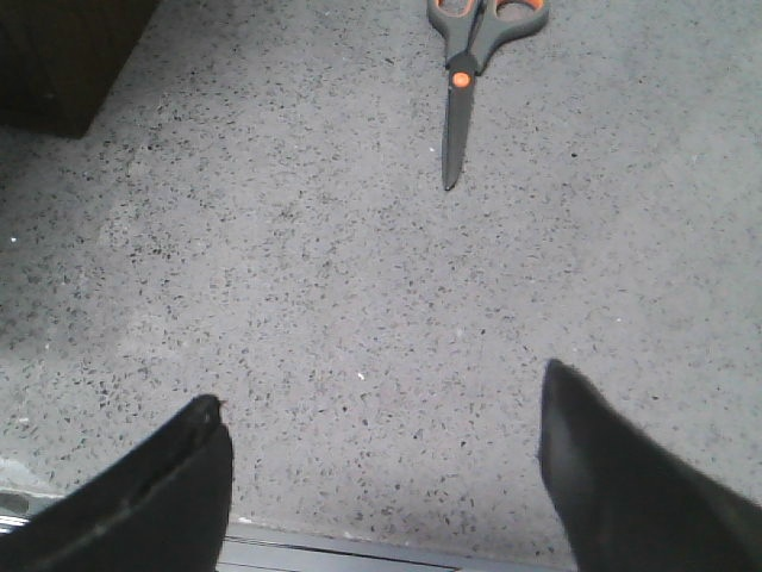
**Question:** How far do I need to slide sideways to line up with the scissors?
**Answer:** Right 57 millimeters.

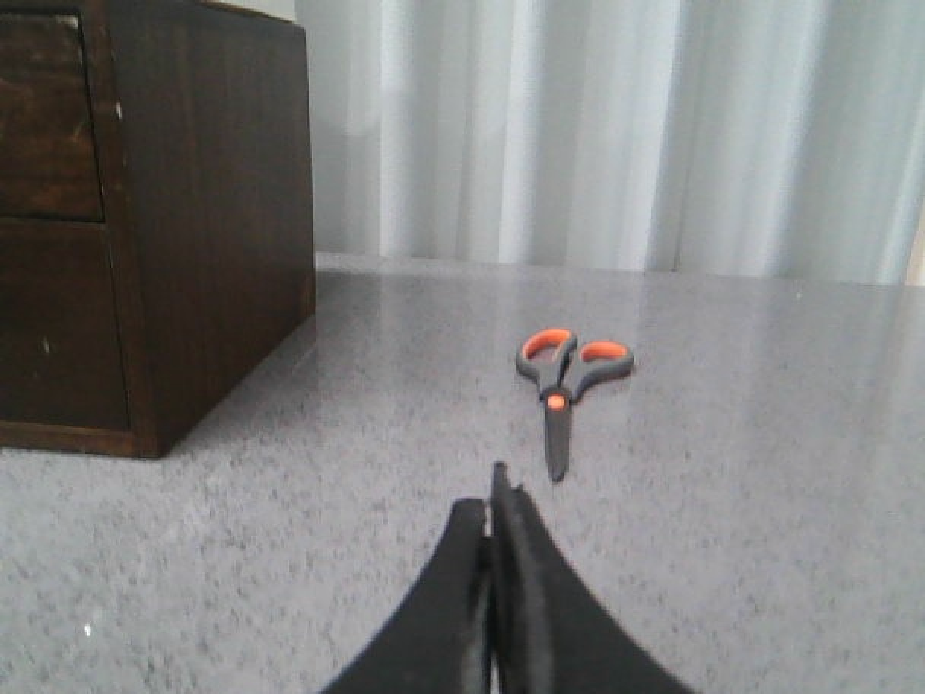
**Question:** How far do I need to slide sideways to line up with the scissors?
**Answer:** Right 48 millimeters.

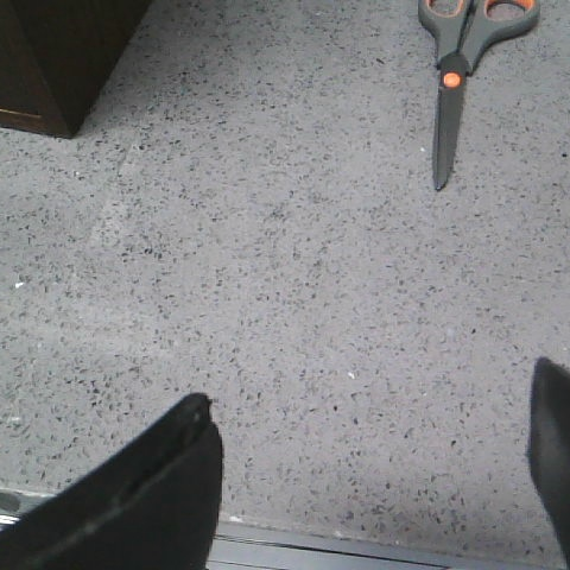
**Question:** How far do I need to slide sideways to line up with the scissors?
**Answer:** Right 57 millimeters.

